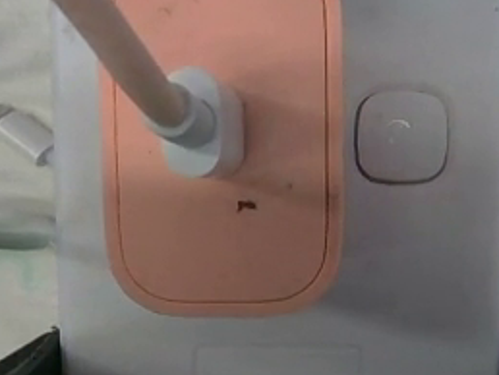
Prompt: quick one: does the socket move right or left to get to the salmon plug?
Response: Left

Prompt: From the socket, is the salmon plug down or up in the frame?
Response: Up

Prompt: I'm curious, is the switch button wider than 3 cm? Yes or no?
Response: No

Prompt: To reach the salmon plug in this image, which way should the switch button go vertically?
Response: Down

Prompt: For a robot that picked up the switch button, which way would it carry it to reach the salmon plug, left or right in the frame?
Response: Left

